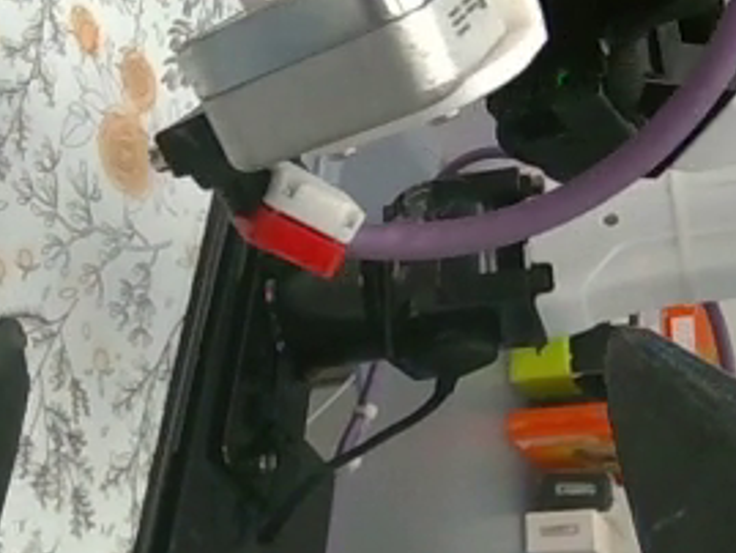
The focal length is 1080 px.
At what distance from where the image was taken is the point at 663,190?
47.0 centimetres

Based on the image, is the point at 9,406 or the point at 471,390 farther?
the point at 471,390

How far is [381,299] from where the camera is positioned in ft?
1.721

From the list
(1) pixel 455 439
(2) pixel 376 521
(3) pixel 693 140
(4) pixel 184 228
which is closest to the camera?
(3) pixel 693 140

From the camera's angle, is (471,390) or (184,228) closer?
(184,228)

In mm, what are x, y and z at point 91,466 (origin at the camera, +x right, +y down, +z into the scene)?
(-106, 72, 411)

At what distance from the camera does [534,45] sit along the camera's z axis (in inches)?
7.16

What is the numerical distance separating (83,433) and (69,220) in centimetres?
8.4

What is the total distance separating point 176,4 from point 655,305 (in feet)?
0.896

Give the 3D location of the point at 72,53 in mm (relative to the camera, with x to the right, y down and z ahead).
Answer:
(-125, -94, 444)

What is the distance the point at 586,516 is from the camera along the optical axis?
896mm

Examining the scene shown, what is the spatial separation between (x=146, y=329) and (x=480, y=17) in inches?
12.38

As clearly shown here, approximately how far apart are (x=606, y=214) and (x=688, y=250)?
0.038 meters

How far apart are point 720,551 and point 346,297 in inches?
16.67

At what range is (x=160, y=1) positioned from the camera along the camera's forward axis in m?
0.516

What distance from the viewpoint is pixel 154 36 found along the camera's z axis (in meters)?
0.508

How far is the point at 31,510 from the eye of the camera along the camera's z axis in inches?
14.81

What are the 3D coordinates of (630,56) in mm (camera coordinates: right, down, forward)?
(74, -62, 303)

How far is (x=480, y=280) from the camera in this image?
0.486 meters

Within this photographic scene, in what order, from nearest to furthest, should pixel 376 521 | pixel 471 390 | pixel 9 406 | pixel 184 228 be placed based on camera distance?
pixel 9 406
pixel 184 228
pixel 376 521
pixel 471 390

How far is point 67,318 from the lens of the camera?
1.355ft

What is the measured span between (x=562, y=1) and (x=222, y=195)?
14.4 cm

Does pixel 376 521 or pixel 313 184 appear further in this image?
pixel 376 521
